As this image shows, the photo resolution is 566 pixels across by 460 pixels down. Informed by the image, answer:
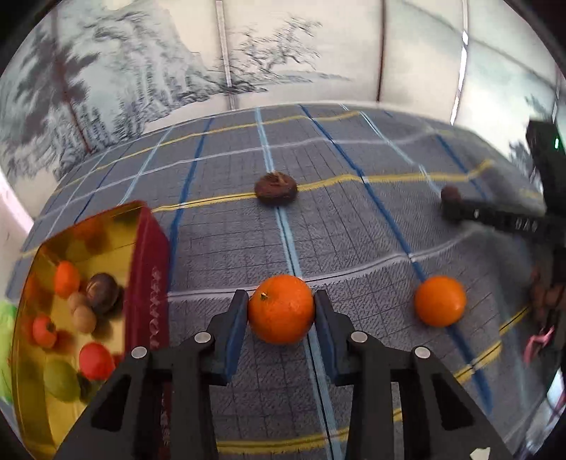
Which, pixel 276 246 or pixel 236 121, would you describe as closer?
pixel 276 246

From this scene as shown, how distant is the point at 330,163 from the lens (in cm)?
25.6

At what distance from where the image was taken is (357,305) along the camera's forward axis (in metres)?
0.140

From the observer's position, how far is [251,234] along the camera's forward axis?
0.615ft

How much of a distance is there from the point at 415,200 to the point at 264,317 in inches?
8.14

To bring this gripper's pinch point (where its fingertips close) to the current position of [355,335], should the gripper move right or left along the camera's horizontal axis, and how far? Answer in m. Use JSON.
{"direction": "right", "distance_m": 0.029}

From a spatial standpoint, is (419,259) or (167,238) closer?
(419,259)

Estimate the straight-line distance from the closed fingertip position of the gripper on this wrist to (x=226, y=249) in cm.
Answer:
7.1

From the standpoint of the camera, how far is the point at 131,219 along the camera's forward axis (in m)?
0.159

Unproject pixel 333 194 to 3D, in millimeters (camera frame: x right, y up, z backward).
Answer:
(52, 47, -216)

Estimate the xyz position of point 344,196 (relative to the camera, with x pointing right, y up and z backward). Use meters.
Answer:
(0.063, 0.044, -0.213)

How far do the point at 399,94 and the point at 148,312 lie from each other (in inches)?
35.03

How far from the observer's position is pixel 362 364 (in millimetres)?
61

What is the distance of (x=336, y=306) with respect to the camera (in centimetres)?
14.2

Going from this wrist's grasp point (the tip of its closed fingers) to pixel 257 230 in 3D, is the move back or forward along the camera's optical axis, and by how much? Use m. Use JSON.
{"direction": "forward", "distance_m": 0.059}

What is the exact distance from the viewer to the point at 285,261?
168 millimetres

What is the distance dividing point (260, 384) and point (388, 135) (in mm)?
399

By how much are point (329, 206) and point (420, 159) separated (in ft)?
0.679

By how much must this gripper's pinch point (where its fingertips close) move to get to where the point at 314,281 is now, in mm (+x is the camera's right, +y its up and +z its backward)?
(24, 5, -25)

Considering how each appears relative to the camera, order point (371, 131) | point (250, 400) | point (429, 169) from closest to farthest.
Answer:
point (250, 400), point (429, 169), point (371, 131)

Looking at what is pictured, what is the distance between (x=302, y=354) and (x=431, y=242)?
0.152 metres

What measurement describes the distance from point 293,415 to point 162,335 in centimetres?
9.6

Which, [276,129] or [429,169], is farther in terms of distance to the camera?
[276,129]

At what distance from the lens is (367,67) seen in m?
0.500

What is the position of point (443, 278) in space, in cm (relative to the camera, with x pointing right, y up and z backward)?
(10.9, -2.5, -11.6)

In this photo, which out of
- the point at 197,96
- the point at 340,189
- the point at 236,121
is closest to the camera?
the point at 340,189

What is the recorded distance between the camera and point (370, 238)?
177 millimetres
